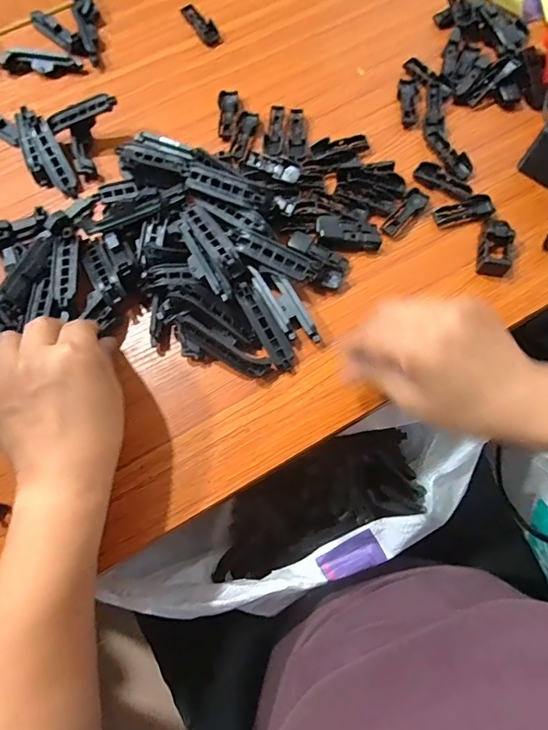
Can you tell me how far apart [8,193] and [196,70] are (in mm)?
209

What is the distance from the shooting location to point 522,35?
0.404m

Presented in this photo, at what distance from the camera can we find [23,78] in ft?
1.400

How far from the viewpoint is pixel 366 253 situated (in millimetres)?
361

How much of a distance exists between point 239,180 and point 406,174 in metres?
0.148

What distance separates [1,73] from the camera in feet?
1.411

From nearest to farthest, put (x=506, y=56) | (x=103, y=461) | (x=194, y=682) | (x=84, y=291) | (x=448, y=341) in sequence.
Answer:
1. (x=448, y=341)
2. (x=103, y=461)
3. (x=84, y=291)
4. (x=506, y=56)
5. (x=194, y=682)

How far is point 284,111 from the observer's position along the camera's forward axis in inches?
15.77

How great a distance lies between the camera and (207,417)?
32.5cm

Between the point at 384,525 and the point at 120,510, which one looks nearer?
the point at 120,510

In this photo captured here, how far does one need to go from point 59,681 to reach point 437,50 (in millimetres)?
568

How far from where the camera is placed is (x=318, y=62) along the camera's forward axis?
0.425 meters

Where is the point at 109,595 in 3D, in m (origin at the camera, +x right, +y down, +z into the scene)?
(-0.134, 0.188, 0.360)

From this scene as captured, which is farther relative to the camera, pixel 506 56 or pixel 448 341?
pixel 506 56

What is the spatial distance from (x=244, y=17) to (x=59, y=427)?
43.9 cm

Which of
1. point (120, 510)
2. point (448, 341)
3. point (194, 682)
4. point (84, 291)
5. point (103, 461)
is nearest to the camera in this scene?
point (448, 341)

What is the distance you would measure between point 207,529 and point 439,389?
1.033 feet

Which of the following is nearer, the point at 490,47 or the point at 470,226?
the point at 470,226

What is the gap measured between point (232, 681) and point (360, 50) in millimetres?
625

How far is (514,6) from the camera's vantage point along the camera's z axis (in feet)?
1.393

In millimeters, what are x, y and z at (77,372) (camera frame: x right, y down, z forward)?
(-113, 4, 254)

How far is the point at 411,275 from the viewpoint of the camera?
35.9 cm

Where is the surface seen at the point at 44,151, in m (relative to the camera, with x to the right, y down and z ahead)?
(-0.195, -0.181, 0.376)
